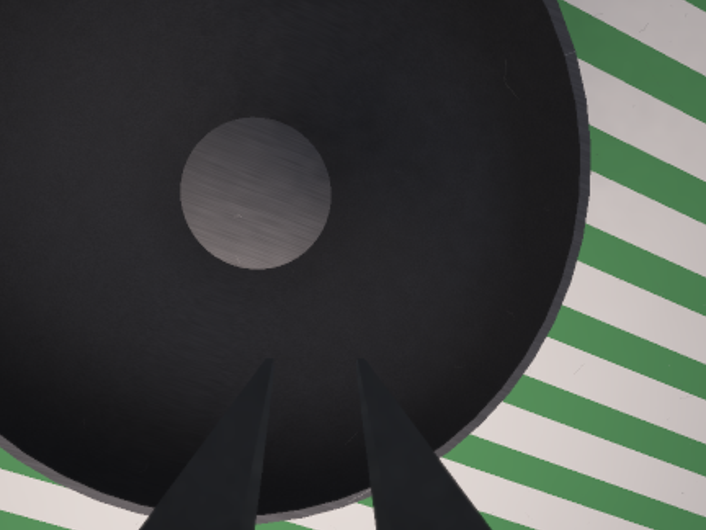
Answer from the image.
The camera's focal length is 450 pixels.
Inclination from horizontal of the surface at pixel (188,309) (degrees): 45
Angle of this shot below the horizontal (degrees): 75
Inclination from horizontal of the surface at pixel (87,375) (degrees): 64
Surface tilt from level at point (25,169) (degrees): 57
